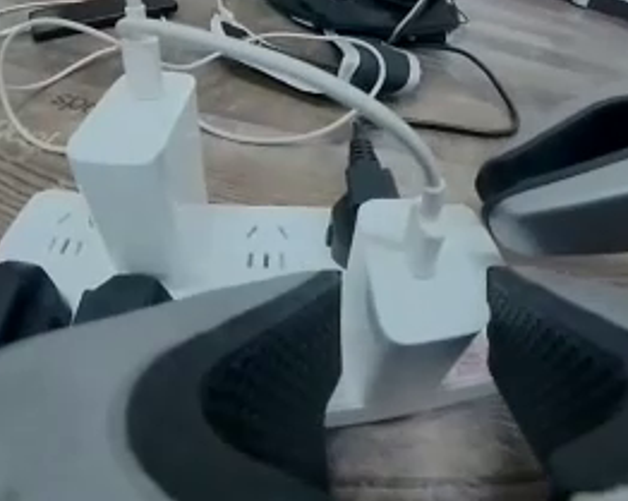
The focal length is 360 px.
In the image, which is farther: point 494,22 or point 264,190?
point 494,22

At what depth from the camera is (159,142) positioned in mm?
104

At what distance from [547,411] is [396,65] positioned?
0.898ft

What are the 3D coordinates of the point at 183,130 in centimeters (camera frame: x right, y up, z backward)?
(-4.5, 3.7, -11.9)

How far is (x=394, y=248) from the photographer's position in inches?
4.44

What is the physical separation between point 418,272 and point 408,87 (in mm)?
228

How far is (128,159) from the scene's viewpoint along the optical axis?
99 mm

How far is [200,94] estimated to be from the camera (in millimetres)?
278

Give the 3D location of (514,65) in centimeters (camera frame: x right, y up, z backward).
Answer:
(27.2, 24.1, -40.1)

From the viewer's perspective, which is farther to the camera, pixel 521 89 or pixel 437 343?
pixel 521 89

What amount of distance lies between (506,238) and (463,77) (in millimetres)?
301

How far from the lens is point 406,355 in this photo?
97 millimetres

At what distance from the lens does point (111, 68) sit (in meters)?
0.29

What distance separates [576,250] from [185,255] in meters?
0.15

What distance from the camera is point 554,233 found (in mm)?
121

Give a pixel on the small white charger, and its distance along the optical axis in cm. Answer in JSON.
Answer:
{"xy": [418, 300], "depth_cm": 9.6}

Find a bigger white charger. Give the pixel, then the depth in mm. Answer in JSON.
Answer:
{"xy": [133, 147], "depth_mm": 102}

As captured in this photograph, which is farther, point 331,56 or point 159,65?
point 331,56

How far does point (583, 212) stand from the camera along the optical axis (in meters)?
0.11
